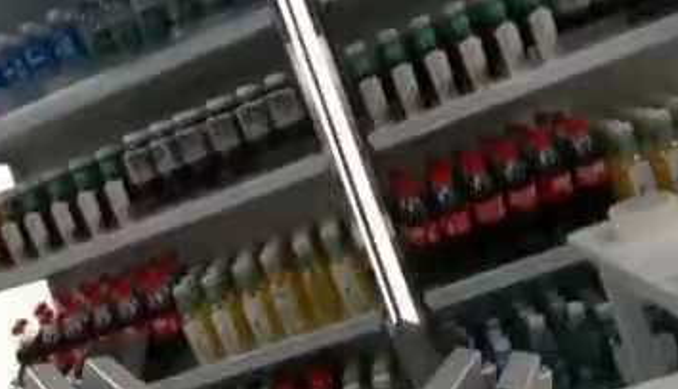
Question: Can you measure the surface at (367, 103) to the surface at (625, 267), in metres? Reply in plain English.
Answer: I get 0.65 metres.

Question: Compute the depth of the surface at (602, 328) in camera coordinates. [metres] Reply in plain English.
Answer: Close to 1.35 metres.

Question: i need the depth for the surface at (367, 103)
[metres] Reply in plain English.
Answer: It's about 1.41 metres away.

